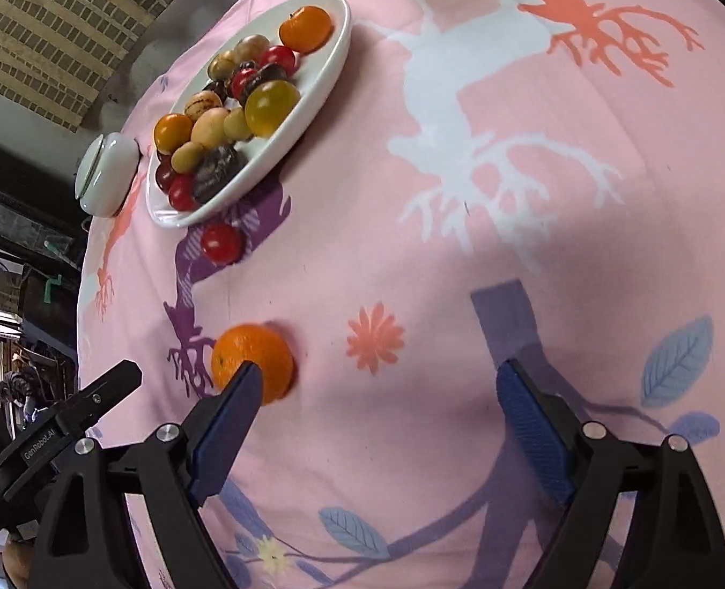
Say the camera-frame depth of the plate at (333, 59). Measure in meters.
Roughly 0.164 m
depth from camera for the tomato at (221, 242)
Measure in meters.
Roughly 0.206 m
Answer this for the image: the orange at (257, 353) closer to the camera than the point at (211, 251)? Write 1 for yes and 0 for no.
1
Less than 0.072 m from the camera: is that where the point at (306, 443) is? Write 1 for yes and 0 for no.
0
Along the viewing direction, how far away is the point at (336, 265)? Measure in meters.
Roughly 0.178 m
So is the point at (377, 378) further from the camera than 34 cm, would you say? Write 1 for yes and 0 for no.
0
